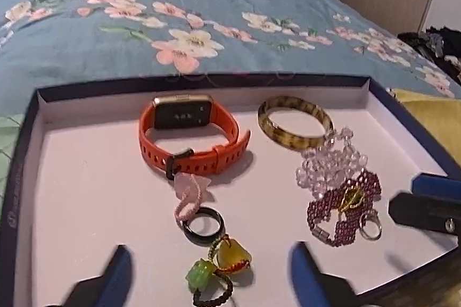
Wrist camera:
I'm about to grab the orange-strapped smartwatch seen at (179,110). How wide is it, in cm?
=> 6.8
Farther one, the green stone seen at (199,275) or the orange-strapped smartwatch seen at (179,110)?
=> orange-strapped smartwatch
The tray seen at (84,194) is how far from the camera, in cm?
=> 18.4
